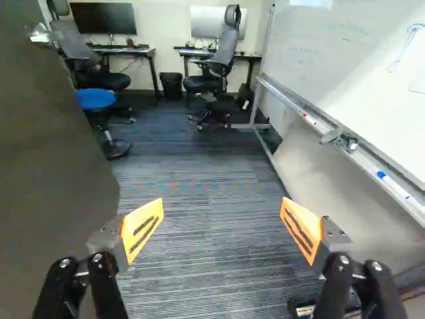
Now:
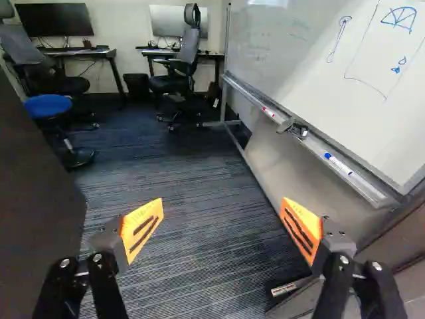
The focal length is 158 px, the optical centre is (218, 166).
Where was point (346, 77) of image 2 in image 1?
[412, 90]
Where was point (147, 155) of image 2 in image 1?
[176, 151]
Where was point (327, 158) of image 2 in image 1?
[380, 177]
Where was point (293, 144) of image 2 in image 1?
[336, 156]
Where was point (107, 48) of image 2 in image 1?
[148, 47]
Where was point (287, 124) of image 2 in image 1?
[332, 135]
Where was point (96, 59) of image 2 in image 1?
[137, 57]
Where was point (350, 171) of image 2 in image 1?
[408, 195]
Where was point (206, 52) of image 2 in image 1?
[242, 53]
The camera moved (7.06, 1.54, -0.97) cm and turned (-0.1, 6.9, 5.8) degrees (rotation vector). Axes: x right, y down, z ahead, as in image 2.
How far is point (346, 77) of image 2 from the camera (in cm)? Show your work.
Same point in image 1: (412, 90)
Lens distortion: too large to triangulate
Estimated depth ≈ 55.7 cm
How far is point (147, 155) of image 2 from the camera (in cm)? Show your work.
Same point in image 1: (176, 151)
Lens distortion: small
Corrected for the turn = (176, 151) rotated by (0.1, -6.9, -5.8) degrees = (153, 156)
Shift in x = 153 - 147 = 6 px, too small to triangulate
Estimated depth ≈ 164.2 cm
